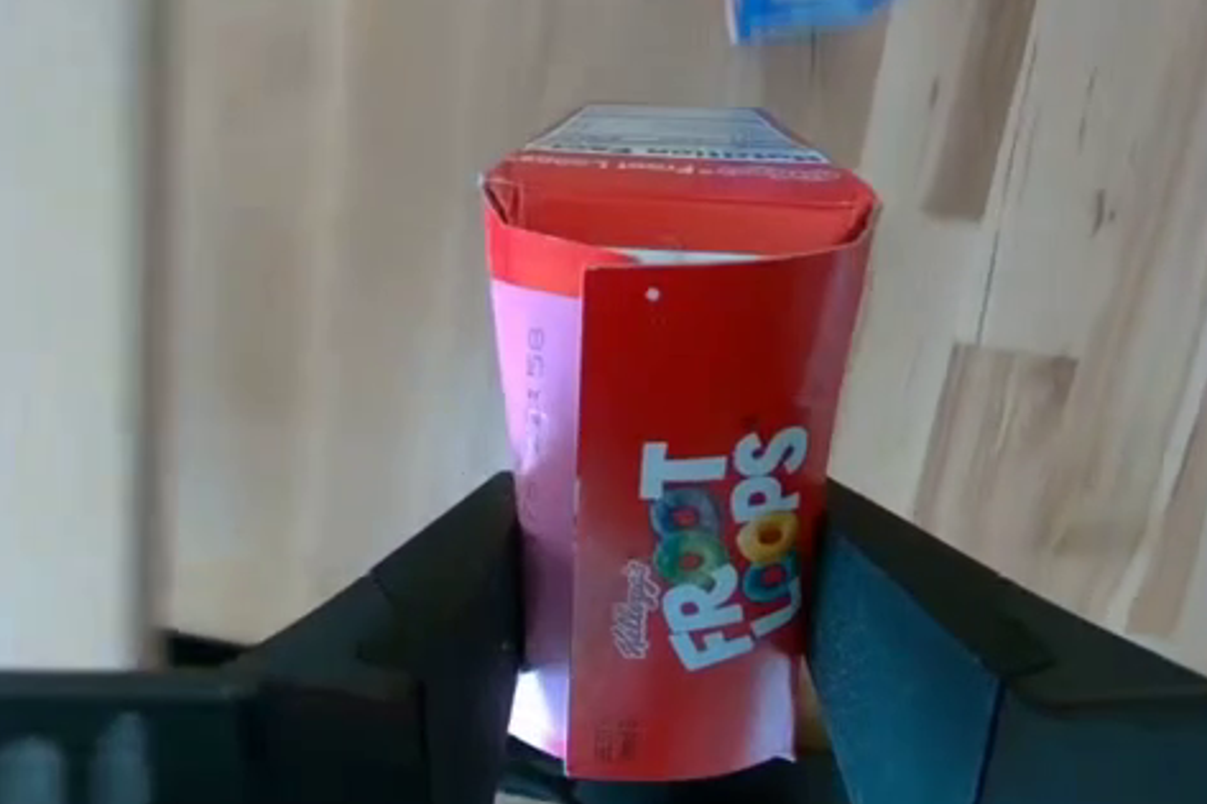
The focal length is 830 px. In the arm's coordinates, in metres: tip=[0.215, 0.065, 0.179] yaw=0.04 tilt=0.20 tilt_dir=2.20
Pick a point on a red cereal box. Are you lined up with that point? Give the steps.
Red cereal box: at (680, 455)
Spot straight below the gripper: (669, 514)
Gap right in the image ≈ 0.002 m
Gap up in the image ≈ 0.015 m
Image right, in the arm's axes = (cos(yaw), sin(yaw)) = (cos(0.04), sin(0.04)) = (0.999, 0.040)
Image up, in the arm's axes = (-sin(yaw), cos(yaw)) = (-0.040, 0.999)
Move = gap right · image right + gap up · image up = 0.002 · (0.999, 0.040) + 0.015 · (-0.040, 0.999) = (0.001, 0.015) m
Target = tip + move = (0.215, 0.065) + (0.001, 0.015) = (0.216, 0.080) m
Length of the move = √(0.001² + 0.015²) = 0.015 m
Lined up (within 0.02 m)? 0.015 < 0.02, so yes
